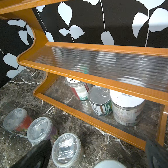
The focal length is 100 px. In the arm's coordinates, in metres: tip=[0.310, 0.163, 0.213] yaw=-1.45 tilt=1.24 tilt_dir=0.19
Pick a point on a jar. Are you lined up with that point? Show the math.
Jar: pixel (108, 166)
Going straight down, the gripper lands at: (109, 163)
Error right in the picture ≈ -0.001 m
Error up in the picture ≈ -0.004 m
Picture right, in the arm's axes = (cos(yaw), sin(yaw)) = (cos(-1.45), sin(-1.45)) = (0.121, -0.993)
Picture up, in the arm's axes = (-sin(yaw), cos(yaw)) = (0.993, 0.121)
Move = error right · picture right + error up · picture up = -0.001 · (0.121, -0.993) + (-0.004) · (0.993, 0.121) = (-0.004, 0.001) m
Goal = tip + move = (0.310, 0.163) + (-0.004, 0.001) = (0.306, 0.164) m
Distance to move = √((-0.004)² + 0.001²) = 0.004 m
Lined up (within 0.02 m)? 0.004 < 0.02, so yes
